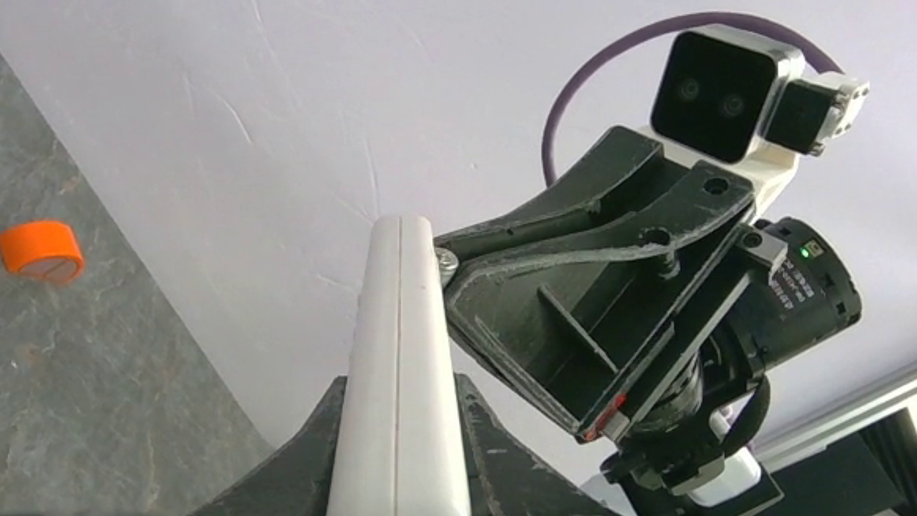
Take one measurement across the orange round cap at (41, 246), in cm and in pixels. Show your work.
Actual size: about 4.5 cm
Edge pixels: (41, 221), (41, 278)
Apparent size = 278 - 221 = 57 px
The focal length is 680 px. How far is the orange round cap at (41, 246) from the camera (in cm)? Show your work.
Distance = focal length * actual size / apparent size = 680 * 4.5 / 57 = 53.7 cm
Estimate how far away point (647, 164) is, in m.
0.239
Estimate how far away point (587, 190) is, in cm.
23.0
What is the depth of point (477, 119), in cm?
74.6
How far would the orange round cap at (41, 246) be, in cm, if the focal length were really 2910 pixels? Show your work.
Distance = focal length * actual size / apparent size = 2910 * 4.5 / 57 = 229.7 cm
